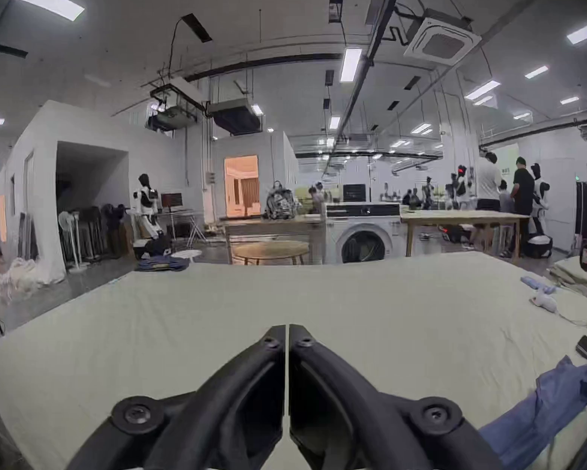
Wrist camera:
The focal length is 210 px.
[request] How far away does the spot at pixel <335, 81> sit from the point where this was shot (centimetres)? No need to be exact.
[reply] 625 centimetres.
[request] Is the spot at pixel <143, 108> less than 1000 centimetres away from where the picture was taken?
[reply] Yes.
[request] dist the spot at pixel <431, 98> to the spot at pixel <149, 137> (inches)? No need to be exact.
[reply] 357 inches.
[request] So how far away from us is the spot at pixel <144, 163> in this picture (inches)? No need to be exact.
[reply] 169 inches.
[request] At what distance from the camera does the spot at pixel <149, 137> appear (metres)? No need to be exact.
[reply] 4.39 metres.
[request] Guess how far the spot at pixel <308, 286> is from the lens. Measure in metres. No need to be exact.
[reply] 0.80 metres.
